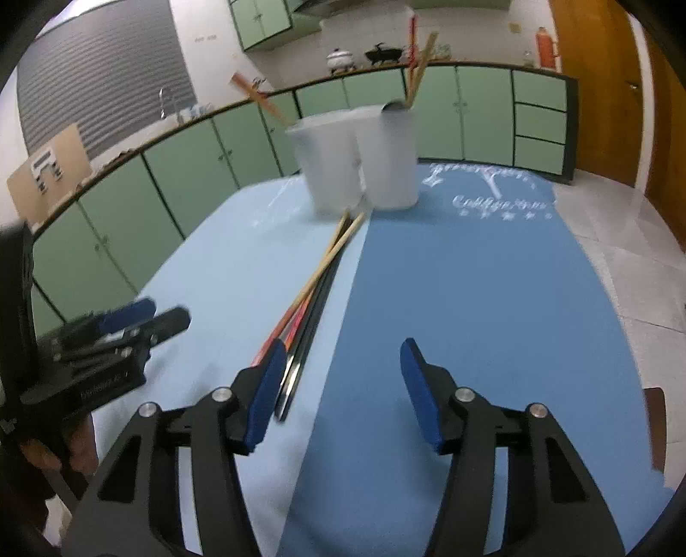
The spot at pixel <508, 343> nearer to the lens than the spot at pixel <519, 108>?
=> Yes
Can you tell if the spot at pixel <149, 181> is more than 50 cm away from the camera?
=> Yes
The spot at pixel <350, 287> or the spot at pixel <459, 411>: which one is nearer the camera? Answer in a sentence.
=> The nearer one is the spot at pixel <459, 411>.
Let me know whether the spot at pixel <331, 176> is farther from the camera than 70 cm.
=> No
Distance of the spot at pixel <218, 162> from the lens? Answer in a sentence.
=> The spot at pixel <218, 162> sits about 138.6 cm away.
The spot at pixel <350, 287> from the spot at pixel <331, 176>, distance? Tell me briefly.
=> Around 15.3 cm, point to point.
